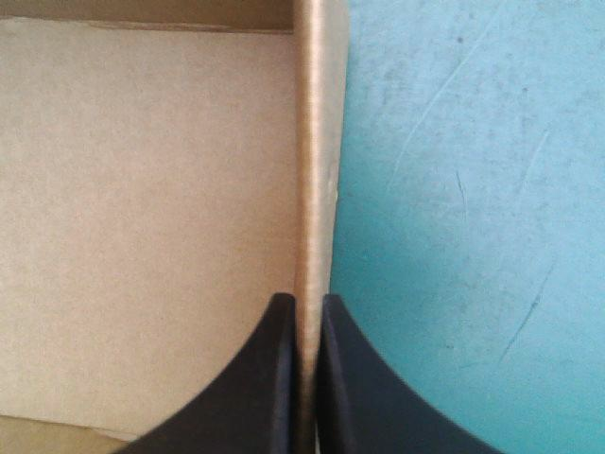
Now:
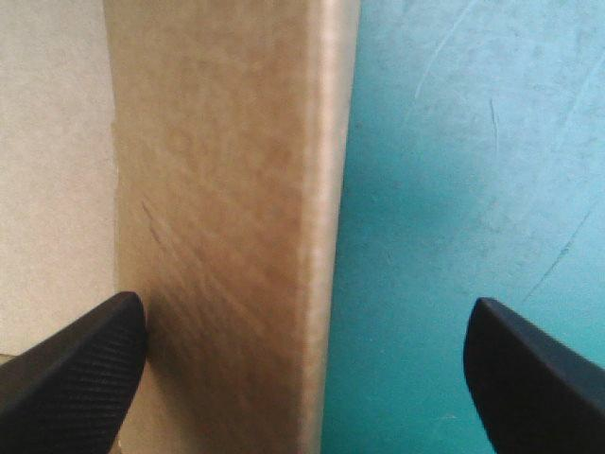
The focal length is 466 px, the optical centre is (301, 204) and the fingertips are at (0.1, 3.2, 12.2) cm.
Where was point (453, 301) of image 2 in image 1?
[438, 356]
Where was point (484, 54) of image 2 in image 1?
[449, 136]
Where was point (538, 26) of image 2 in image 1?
[490, 114]
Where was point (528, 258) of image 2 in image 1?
[504, 312]
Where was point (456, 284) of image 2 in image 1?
[440, 338]
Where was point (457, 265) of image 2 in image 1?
[440, 319]
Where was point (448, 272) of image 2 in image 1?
[433, 327]
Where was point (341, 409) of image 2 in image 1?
out of view
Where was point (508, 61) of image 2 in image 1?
[468, 141]
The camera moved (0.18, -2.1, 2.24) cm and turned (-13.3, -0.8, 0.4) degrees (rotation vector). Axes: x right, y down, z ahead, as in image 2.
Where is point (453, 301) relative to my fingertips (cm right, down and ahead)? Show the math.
Match in image 1: (438, 356)
Lens distortion: small
With the camera's turn undone = (438, 356) rotated by (13.3, 0.8, -0.4) degrees = (439, 242)
Disparity in y = 242 - 301 = -59 px
Pixels from centre = 242 - 204 = 38 px
Depth = (focal length * move down - pixels from centre * move ahead) / disparity = (466 * (-2.1) - 38 * 2.24) / (-59) = (-978.6 - 85.12) / (-59) = -1063.72 / (-59) = 18.0 cm
Right of the camera = (x - centre x) * depth / focal length = (453 - 301) * 18.0 / 466 = 5.9 cm
Down from the camera = (y - centre y) * depth / focal length = (301 - 204) * 18.0 / 466 = 3.7 cm
From the fingertips = (right, down, depth) - fingertips = (5.9, 3.7, 18.0) - (0.1, 3.2, 12.2) = (5.8, 0.5, 5.8) cm
If I closed now, would that point be between the fingertips? no
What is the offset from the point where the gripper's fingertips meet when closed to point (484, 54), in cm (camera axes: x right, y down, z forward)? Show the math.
Match in image 1: (449, 136)
Lens distortion: small
With the camera's turn undone = (449, 136) rotated by (13.3, 0.8, -0.4) degrees = (465, 18)
Disparity in y = 18 - 54 = -36 px
Pixels from centre = 18 - 204 = -186 px
Depth = (focal length * move down - pixels from centre * move ahead) / disparity = (466 * (-2.1) - (-186) * 2.24) / (-36) = (-978.6 - (-416.64)) / (-36) = -561.96 / (-36) = 15.6 cm
Right of the camera = (x - centre x) * depth / focal length = (484 - 301) * 15.6 / 466 = 6.1 cm
Down from the camera = (y - centre y) * depth / focal length = (54 - 204) * 15.6 / 466 = -5.0 cm
From the fingertips = (right, down, depth) - fingertips = (6.1, -5.0, 15.6) - (0.1, 3.2, 12.2) = (6.0, -8.2, 3.4) cm
If I closed now, would that point be between the fingertips? no
